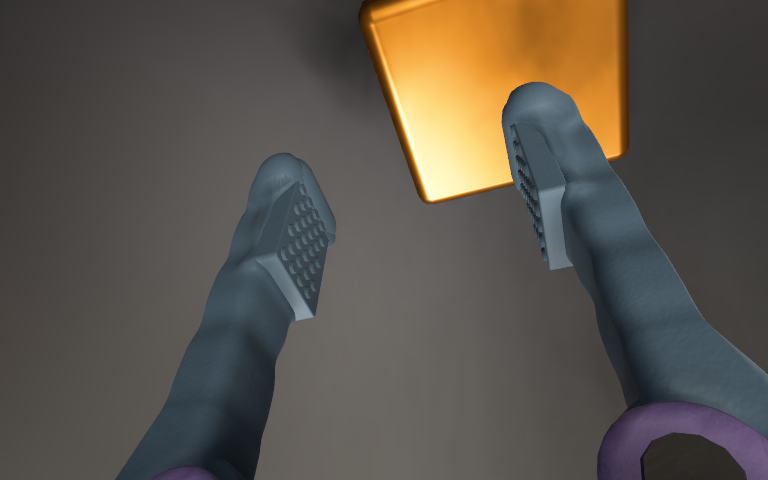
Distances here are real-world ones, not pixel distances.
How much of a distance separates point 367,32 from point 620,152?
87mm

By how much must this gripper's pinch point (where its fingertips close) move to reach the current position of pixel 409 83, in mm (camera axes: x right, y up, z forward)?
(0, 26, 8)

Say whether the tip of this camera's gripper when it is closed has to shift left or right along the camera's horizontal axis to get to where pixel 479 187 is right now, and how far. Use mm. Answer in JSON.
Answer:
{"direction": "right", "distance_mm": 24}

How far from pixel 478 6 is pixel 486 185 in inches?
2.23

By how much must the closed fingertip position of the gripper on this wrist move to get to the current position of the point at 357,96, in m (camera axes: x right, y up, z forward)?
(-0.016, 0.028, 0.026)

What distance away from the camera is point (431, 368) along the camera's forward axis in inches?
10.14

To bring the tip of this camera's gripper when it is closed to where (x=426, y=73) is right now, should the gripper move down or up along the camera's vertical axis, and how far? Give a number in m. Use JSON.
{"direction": "up", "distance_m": 0.028}

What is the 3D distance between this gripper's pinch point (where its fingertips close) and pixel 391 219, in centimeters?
6.0

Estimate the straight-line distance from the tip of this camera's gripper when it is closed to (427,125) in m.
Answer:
0.024

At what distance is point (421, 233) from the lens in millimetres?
198

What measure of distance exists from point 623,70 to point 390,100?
66mm

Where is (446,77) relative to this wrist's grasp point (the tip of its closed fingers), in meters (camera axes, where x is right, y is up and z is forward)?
(0.010, 0.027, 0.007)

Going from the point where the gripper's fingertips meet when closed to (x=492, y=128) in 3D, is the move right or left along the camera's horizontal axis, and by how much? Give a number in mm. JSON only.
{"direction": "right", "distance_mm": 26}

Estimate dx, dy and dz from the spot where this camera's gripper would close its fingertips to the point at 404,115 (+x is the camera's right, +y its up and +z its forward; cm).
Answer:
(-0.1, 1.9, 1.5)

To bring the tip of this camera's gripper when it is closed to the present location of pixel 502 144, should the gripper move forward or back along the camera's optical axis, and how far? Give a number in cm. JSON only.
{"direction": "forward", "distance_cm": 2.1}

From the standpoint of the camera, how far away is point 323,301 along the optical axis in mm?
226

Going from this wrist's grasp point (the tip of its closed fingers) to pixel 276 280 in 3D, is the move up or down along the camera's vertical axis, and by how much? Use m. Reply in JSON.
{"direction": "down", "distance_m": 0.028}

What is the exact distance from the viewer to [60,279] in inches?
8.70

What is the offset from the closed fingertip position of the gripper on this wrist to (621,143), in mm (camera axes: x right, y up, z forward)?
(66, 11, 20)

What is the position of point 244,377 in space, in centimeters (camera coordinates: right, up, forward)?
(-2.6, -2.5, 9.1)
